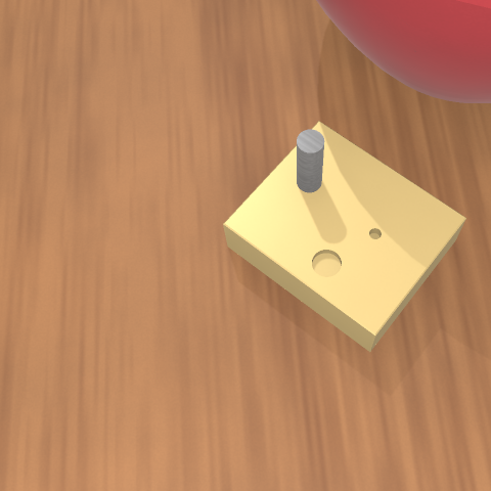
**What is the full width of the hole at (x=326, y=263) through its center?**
0.4 inches

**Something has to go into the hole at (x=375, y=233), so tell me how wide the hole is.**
0.2 inches

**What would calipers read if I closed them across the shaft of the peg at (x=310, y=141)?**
0.4 inches

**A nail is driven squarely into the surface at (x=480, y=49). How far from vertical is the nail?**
76 deg

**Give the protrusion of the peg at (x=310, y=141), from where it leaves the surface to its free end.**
1.1 inches

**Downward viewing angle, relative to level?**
65 deg

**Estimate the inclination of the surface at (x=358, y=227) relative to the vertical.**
90 deg

